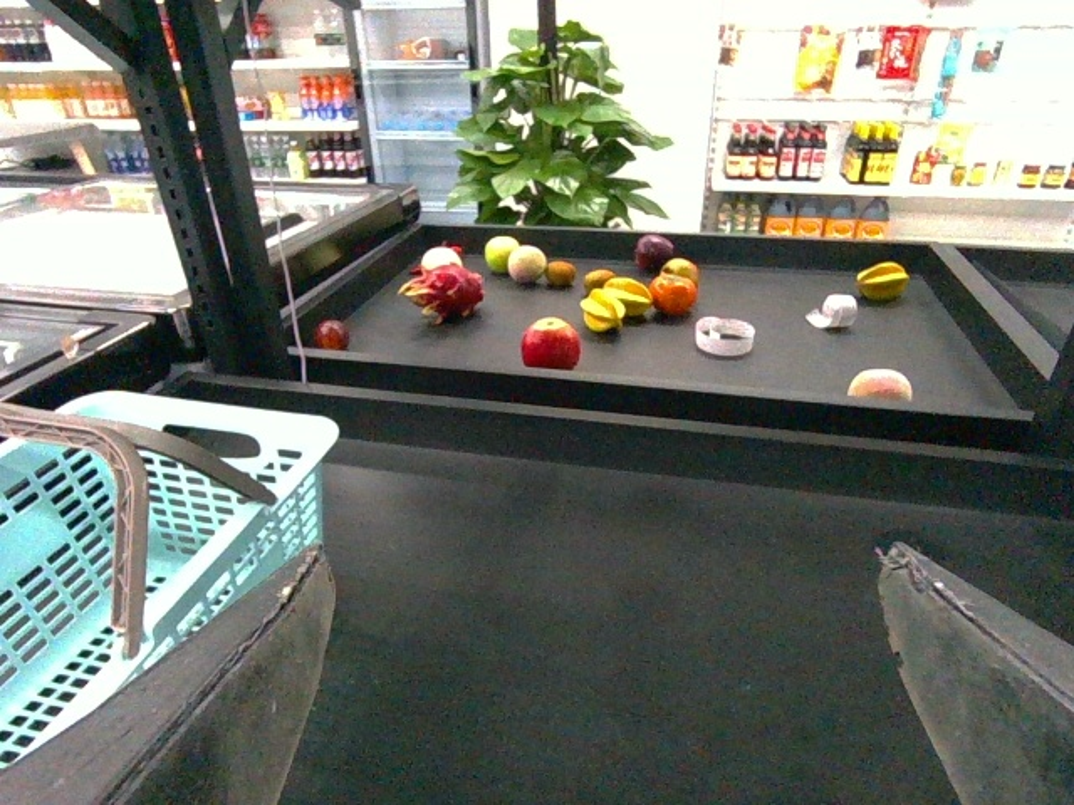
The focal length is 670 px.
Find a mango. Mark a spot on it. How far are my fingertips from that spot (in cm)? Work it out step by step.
Where the fingertips would meet: pixel (590, 560), depth: about 10.0 cm
Mango: pixel (881, 383), depth: about 87.6 cm
Forward = object depth - fingertip depth = 87.6 - 10.0 = 77.6 cm
Right of the fingertips: about 44.6 cm
Down from the fingertips: about -5.9 cm
Distance = sqrt(forward^2 + right^2 + down^2) = sqrt(77.6^2 + 44.6^2 + (-5.9)^2) = 89.7 cm
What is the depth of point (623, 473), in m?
0.80
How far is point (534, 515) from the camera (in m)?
0.74
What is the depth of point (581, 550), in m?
0.69
